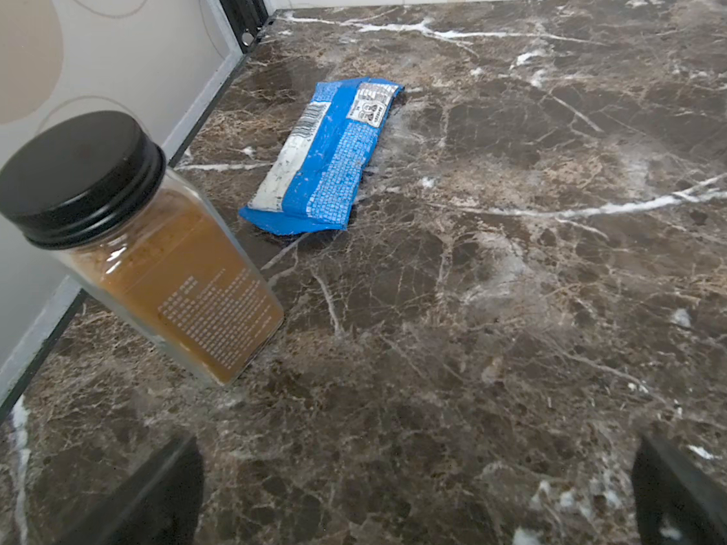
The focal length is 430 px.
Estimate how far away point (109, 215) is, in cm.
12.4
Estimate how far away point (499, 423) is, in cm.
16.7
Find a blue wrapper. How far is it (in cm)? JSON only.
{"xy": [307, 191], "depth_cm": 23.9}
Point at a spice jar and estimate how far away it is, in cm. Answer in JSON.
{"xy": [87, 189], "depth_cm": 11.9}
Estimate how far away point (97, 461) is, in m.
0.178
